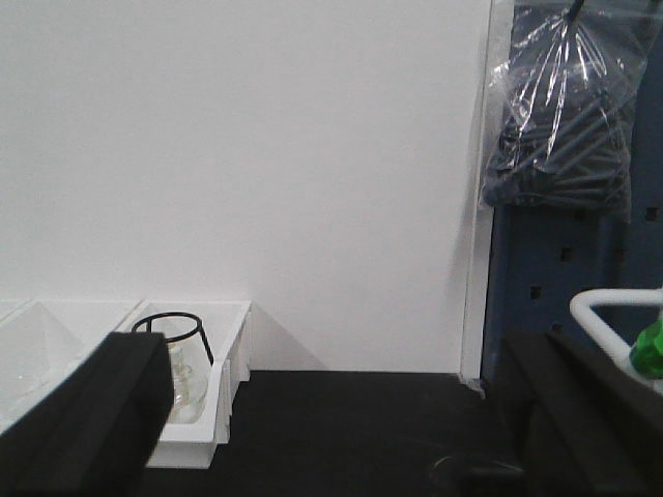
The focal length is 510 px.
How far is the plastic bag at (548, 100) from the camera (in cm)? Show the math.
Real size ≈ 15.0 cm
Opposite edges: (502, 96), (634, 109)
Size in pixels = √((634 − 502)² + (109 − 96)²) = 133 px
Depth = focal length × real size ÷ size in pixels = 510 × 15.0 ÷ 133 = 57.5 cm
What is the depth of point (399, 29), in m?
0.66
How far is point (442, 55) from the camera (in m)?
0.67
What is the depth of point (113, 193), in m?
0.71
